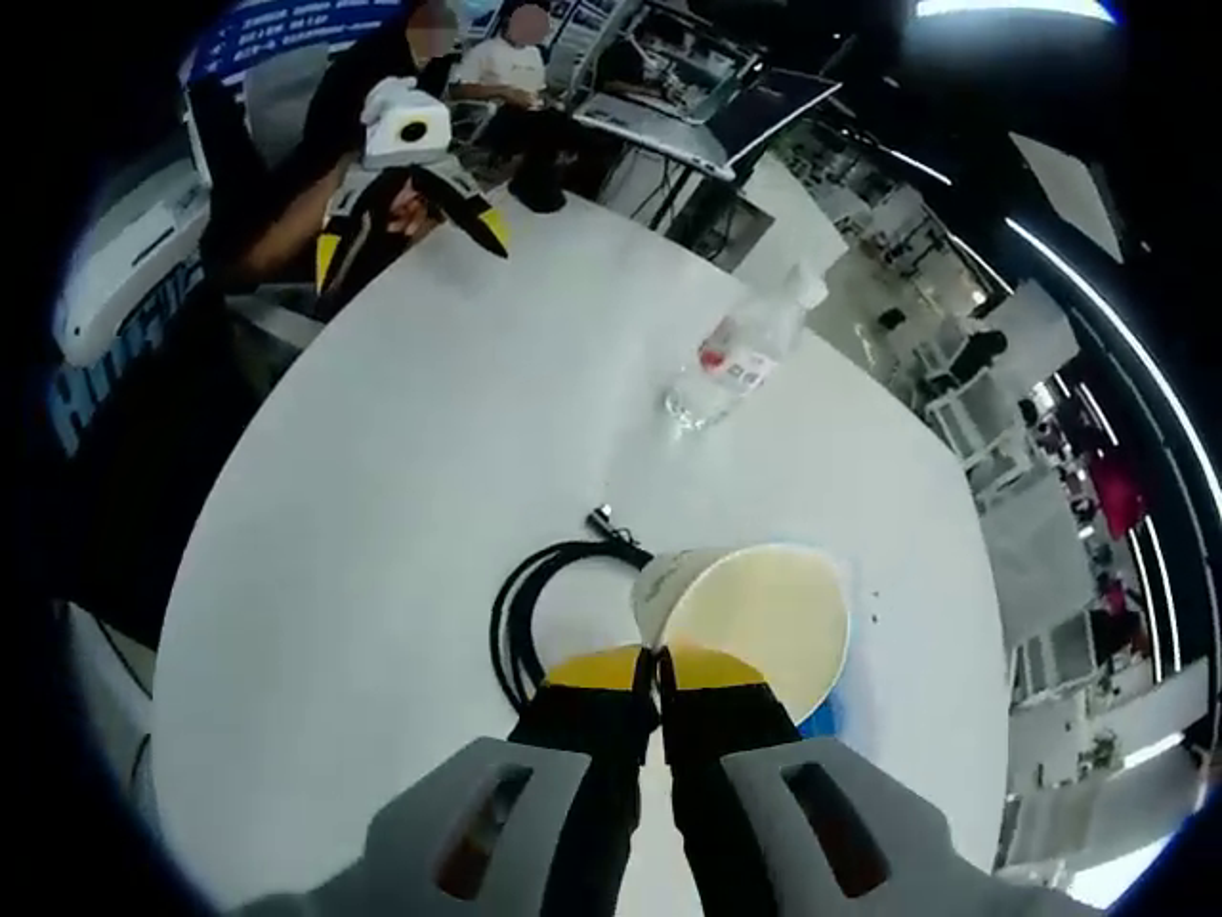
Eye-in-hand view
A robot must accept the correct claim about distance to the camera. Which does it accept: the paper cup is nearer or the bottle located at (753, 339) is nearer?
The paper cup is nearer.
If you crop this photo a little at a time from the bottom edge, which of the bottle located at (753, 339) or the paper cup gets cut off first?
The paper cup.
